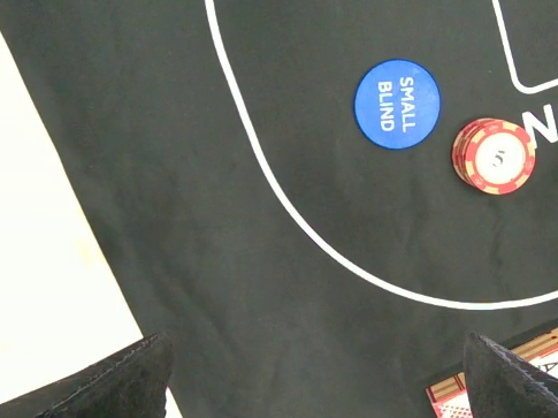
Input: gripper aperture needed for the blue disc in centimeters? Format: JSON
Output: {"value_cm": 4.8}
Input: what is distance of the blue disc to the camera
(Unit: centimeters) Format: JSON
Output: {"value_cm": 27.8}
